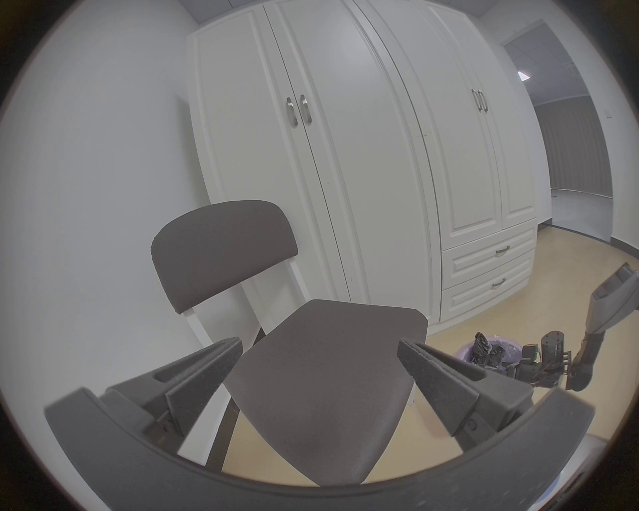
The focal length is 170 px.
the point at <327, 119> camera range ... 47.2cm
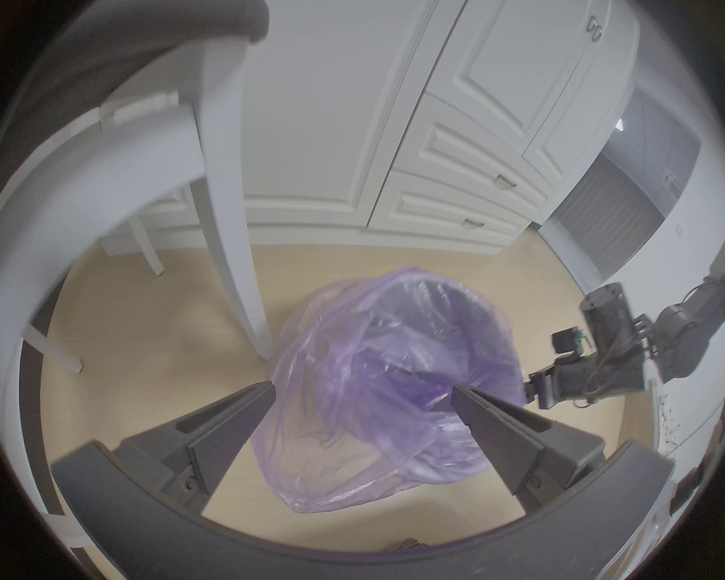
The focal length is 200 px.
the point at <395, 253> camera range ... 64.6cm
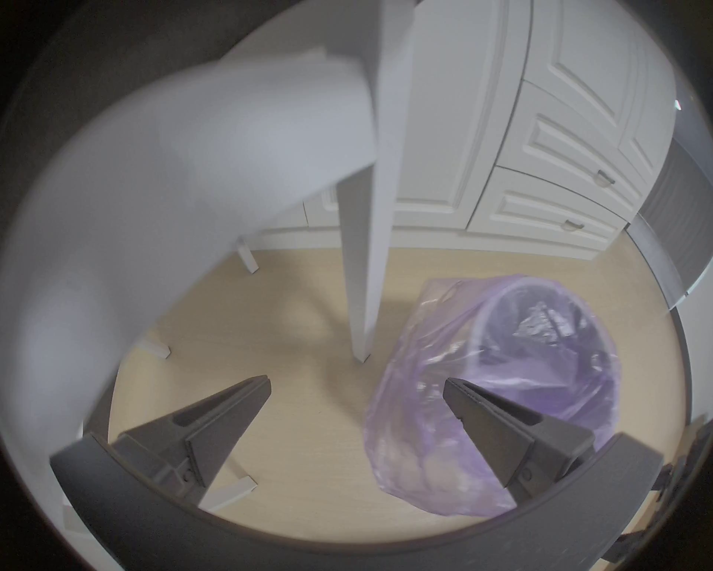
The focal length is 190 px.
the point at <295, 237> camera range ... 49.1cm
